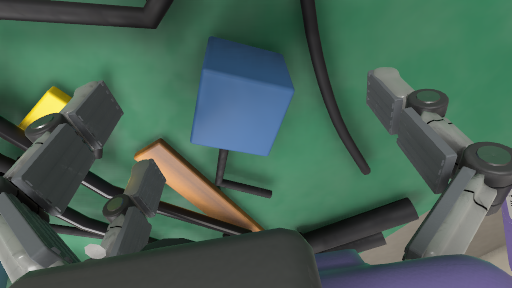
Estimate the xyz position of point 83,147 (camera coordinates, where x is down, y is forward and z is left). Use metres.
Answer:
(0.001, 0.113, 0.071)

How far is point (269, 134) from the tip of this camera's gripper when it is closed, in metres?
0.020

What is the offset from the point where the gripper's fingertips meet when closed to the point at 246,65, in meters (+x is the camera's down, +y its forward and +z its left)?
(-0.026, 0.000, 0.001)

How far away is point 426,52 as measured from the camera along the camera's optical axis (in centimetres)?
19.0

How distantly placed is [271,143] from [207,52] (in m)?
0.064

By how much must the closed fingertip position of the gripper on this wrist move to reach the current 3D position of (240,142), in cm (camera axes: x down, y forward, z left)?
(1.6, 1.4, 0.5)

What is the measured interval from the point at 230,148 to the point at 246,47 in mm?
65

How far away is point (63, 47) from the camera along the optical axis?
17.4cm

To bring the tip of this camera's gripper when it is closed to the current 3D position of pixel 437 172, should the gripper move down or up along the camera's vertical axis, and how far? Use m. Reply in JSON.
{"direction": "down", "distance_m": 0.027}

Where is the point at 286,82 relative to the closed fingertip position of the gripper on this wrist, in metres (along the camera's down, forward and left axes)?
(-0.016, -0.003, -0.021)

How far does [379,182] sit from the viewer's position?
274 mm

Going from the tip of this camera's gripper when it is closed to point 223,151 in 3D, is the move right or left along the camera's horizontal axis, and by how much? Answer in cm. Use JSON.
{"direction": "left", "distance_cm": 2.2}

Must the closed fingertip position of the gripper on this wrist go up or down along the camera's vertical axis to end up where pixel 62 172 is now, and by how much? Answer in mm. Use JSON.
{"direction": "down", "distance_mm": 28}

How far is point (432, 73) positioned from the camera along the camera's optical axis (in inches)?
7.89

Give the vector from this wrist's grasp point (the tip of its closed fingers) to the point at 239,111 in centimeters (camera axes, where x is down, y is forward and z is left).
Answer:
(-0.1, 0.0, 0.5)

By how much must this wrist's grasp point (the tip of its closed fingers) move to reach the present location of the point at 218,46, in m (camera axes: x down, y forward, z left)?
(-0.040, 0.010, 0.018)

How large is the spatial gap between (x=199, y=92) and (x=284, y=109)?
47 millimetres

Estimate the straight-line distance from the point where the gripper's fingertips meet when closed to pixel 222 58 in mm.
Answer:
33

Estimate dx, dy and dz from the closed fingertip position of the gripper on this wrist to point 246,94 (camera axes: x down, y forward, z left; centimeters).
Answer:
(-0.9, -0.7, 0.1)

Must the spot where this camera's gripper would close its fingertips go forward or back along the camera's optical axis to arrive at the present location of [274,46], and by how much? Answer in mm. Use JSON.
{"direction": "forward", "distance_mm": 28}
